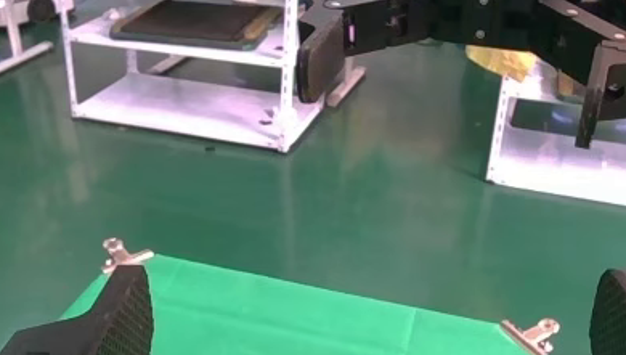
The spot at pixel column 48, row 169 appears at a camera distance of 2.4 meters.
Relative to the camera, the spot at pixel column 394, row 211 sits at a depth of 2.3 meters.
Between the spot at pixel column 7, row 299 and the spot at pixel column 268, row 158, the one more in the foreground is the spot at pixel column 7, row 299.
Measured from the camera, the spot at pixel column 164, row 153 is 2.6 meters away.
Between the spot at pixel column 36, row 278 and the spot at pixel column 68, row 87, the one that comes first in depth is the spot at pixel column 36, row 278.
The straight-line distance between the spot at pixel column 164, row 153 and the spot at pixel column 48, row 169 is 0.4 meters.
